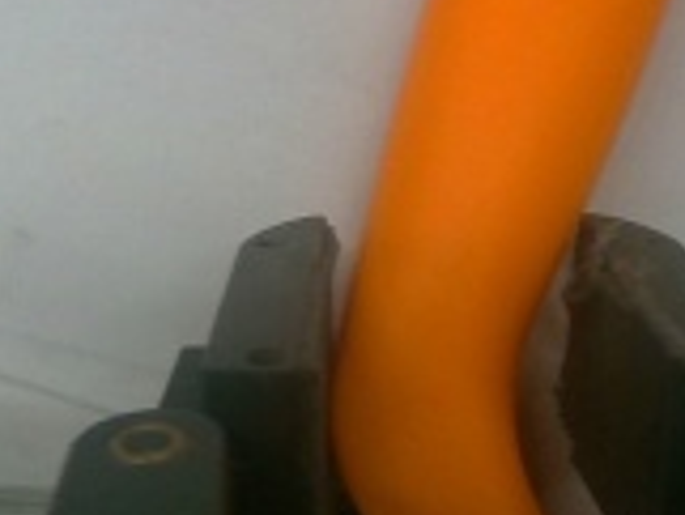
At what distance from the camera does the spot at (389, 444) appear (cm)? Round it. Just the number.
9

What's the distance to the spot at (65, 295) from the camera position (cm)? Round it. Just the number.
11

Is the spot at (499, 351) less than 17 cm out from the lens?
Yes.

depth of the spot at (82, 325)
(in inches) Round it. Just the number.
4

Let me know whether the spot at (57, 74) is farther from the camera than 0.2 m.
No.

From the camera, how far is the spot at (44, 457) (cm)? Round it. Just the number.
11

